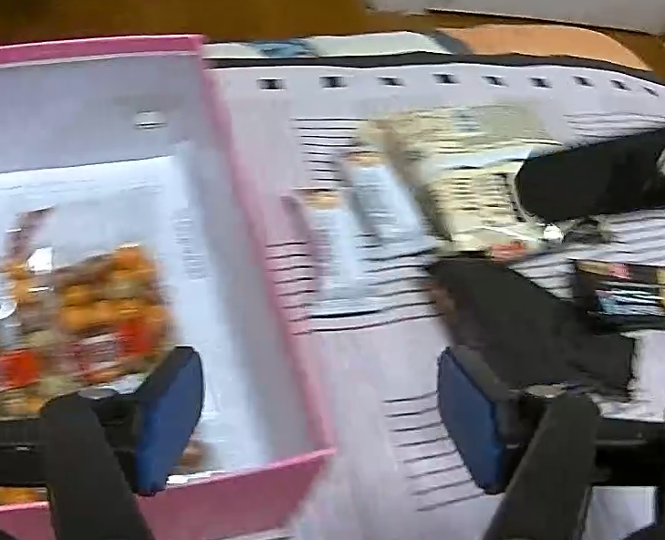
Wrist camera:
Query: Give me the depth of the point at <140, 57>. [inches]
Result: 16.2 inches
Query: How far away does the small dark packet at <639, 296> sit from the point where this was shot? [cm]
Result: 47.5 centimeters
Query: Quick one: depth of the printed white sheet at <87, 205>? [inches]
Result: 17.7 inches
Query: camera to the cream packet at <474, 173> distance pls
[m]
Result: 0.491 meters
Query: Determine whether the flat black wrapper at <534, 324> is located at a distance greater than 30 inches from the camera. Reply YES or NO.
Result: NO
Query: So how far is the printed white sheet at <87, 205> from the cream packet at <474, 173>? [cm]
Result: 27.8 centimeters
